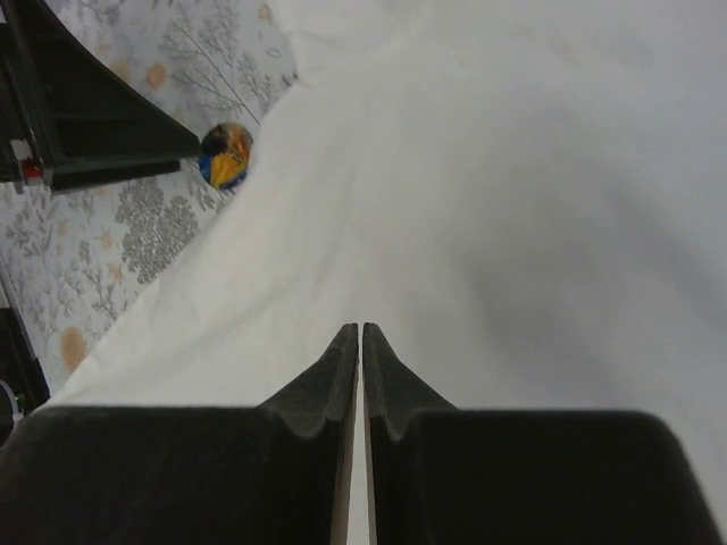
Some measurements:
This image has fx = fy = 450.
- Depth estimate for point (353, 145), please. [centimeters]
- 24.7 centimeters
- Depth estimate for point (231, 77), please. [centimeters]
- 29.3 centimeters
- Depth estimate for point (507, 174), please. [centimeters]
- 20.6 centimeters
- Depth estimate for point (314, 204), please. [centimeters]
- 25.9 centimeters
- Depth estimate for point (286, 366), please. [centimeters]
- 26.8 centimeters
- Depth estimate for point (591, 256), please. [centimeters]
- 18.9 centimeters
